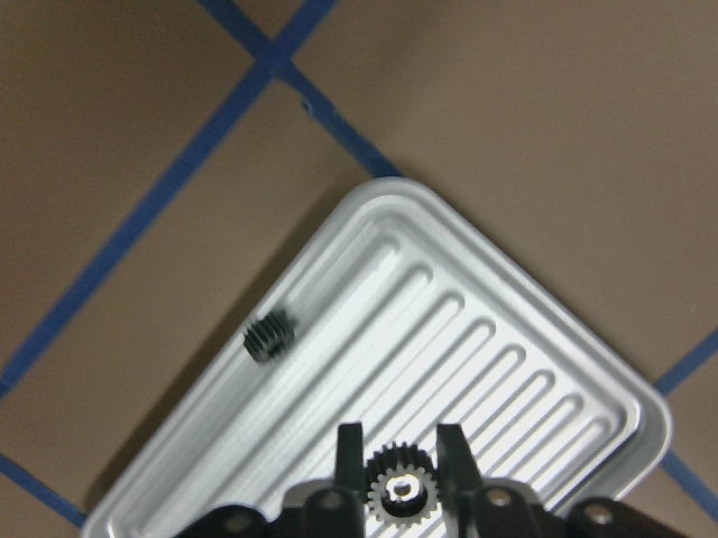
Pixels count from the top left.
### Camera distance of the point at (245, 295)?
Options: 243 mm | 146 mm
243 mm

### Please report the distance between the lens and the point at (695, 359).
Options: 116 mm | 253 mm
253 mm

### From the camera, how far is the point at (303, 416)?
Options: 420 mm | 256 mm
256 mm

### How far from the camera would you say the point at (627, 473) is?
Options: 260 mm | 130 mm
260 mm

